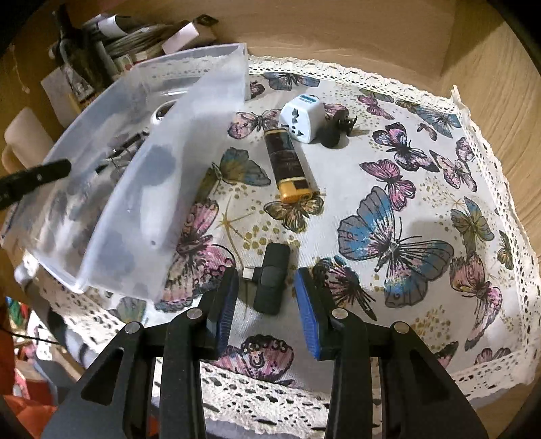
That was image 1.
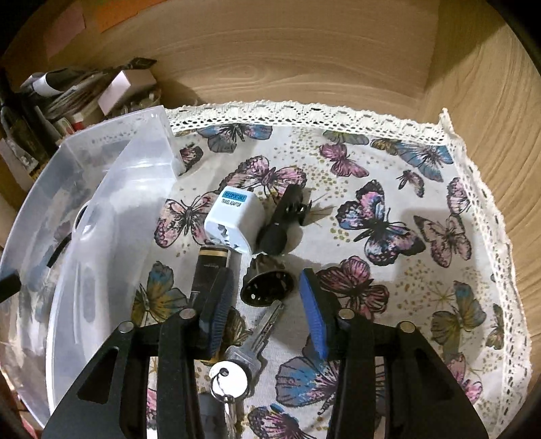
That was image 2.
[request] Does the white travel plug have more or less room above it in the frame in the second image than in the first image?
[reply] More
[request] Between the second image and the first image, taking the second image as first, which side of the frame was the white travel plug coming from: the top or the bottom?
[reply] The bottom
